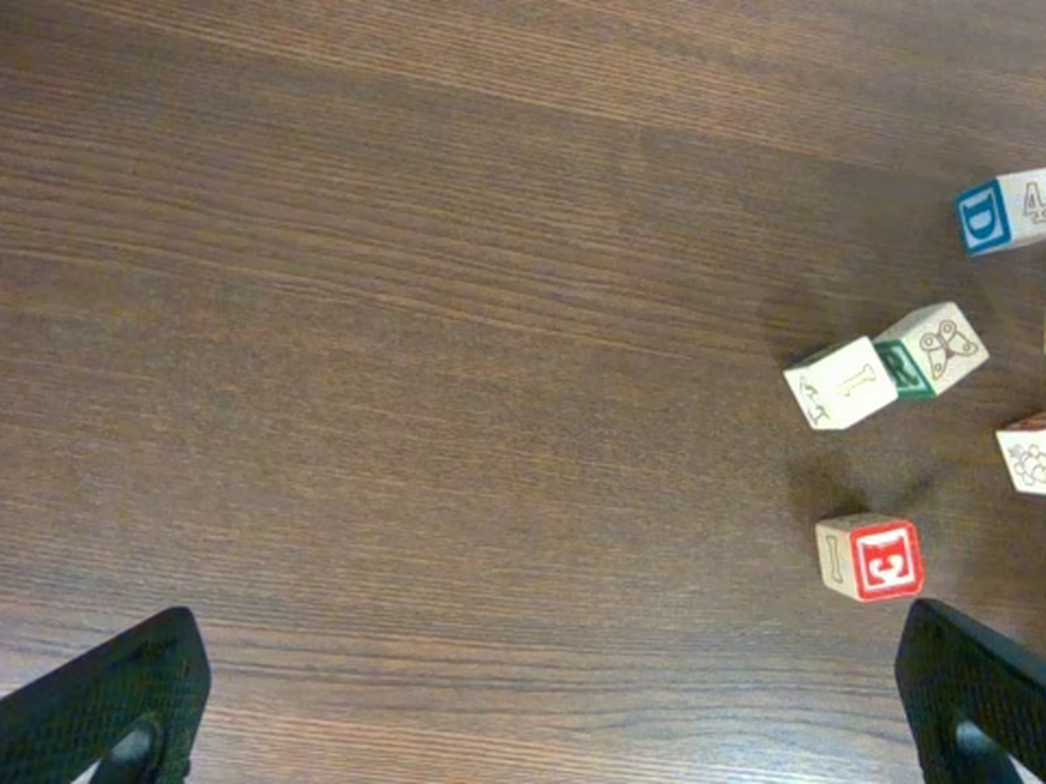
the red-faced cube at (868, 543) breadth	4 centimetres
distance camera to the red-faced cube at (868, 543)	30 centimetres
